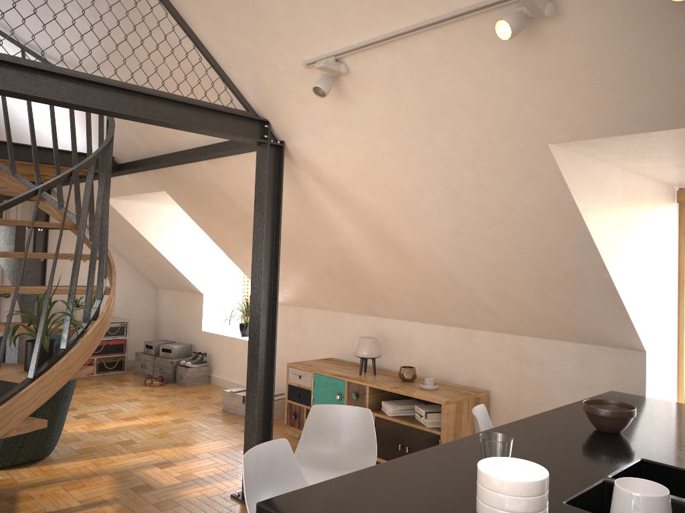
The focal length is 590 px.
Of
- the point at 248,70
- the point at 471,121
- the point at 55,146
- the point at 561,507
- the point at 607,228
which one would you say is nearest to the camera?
the point at 561,507

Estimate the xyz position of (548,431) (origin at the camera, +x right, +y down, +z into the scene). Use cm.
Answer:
(85, 83, 245)

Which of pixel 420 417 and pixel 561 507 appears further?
pixel 420 417

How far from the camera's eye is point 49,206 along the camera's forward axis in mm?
4805

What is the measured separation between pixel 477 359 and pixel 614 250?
1.59 m

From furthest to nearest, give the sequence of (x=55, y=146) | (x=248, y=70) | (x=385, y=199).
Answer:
1. (x=55, y=146)
2. (x=385, y=199)
3. (x=248, y=70)

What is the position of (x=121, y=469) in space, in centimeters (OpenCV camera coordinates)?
(-162, 175, 435)

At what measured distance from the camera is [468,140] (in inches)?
123

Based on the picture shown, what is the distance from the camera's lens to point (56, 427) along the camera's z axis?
14.7 feet

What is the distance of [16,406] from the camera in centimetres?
307

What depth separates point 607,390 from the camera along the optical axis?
392 cm

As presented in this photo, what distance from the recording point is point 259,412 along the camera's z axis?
3921mm

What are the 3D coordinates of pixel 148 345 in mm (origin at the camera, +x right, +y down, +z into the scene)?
(-2551, 1508, 7808)

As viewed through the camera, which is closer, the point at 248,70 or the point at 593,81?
the point at 593,81

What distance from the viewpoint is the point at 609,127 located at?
2635 millimetres

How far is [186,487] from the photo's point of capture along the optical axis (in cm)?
404

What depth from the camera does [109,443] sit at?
491 centimetres

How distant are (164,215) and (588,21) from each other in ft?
19.3

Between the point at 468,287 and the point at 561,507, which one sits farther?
the point at 468,287

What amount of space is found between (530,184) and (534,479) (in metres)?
1.86

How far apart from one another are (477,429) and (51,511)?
2645 millimetres

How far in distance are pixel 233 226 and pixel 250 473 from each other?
11.5 feet

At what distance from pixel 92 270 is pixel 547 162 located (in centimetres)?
277
